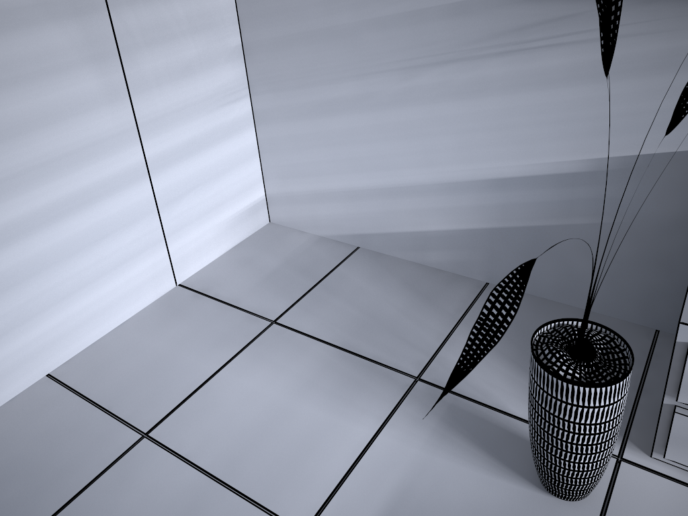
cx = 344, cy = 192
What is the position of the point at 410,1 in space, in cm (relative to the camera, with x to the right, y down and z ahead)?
(23, -65, 203)

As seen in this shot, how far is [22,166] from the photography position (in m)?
1.85

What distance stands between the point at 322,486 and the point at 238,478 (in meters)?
0.24

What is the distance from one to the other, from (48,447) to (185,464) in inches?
17.5

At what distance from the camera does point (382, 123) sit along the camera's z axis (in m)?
2.30

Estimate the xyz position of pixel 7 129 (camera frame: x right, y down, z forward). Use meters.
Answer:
(-1.02, -0.19, 1.79)

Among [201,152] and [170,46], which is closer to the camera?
[170,46]

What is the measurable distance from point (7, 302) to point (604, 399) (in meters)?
1.75

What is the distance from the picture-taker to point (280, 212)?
112 inches

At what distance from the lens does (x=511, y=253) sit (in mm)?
2214

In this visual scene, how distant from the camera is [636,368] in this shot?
186 centimetres

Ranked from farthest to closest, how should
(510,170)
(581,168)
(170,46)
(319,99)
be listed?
1. (319,99)
2. (170,46)
3. (510,170)
4. (581,168)

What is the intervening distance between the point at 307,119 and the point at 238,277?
73cm

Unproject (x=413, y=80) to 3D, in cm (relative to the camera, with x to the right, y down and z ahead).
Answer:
(25, -41, 215)

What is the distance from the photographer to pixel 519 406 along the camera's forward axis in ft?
5.78

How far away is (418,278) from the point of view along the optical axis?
239cm

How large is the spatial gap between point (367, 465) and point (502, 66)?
4.22ft

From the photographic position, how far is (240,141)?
2.65 m

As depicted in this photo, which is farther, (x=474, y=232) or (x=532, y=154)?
(x=474, y=232)

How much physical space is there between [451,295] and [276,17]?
4.26 ft

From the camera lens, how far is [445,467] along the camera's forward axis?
1.60 metres

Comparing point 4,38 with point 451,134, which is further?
point 451,134

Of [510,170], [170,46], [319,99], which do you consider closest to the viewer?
[510,170]
